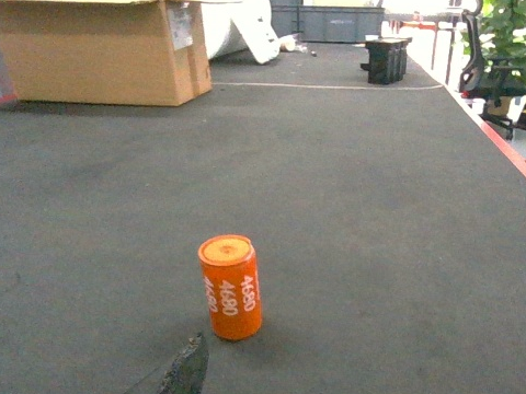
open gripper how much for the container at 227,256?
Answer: 4.2 cm
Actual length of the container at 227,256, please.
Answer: 9.1 cm
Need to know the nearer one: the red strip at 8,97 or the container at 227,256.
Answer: The container
